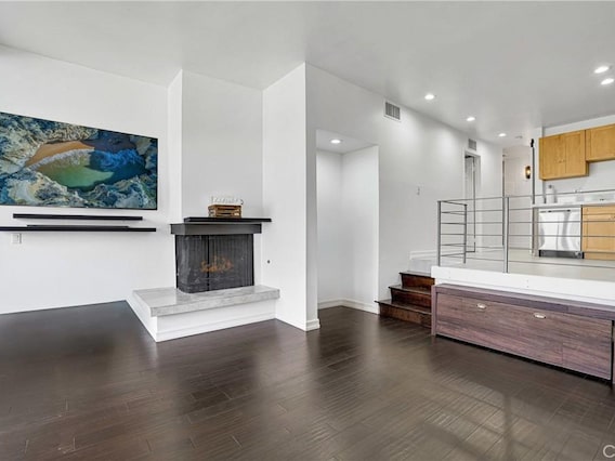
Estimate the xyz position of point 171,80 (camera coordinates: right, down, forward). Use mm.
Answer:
(-1903, -2109, 4792)

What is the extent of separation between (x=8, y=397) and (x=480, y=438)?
3218 millimetres

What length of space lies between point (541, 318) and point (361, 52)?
11.1ft

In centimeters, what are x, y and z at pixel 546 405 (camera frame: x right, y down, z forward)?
(171, 125, 233)

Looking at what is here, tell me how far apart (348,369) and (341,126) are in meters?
3.08

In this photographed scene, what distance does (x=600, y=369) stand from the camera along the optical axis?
2695 millimetres

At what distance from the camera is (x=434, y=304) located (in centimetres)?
396

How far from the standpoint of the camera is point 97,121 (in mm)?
4589

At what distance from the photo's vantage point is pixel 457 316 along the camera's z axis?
370cm

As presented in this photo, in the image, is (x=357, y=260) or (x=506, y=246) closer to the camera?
(x=506, y=246)

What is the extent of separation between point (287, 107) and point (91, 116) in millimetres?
2593

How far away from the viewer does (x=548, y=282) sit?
3.18m

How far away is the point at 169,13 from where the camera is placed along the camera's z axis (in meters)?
3.25

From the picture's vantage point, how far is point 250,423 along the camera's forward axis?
2.16 meters

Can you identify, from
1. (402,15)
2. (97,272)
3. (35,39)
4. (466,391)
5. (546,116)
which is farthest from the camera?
(546,116)

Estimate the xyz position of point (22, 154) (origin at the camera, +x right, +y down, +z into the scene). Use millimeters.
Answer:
(-3396, -910, 4136)

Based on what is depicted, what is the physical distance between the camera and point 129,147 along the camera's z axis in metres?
4.78

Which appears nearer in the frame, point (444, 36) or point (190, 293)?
point (444, 36)

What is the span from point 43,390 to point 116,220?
99.3 inches

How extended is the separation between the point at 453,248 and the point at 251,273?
388 centimetres

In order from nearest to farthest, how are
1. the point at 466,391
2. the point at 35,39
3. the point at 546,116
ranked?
the point at 466,391 → the point at 35,39 → the point at 546,116

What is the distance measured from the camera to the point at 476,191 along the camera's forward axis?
720 centimetres
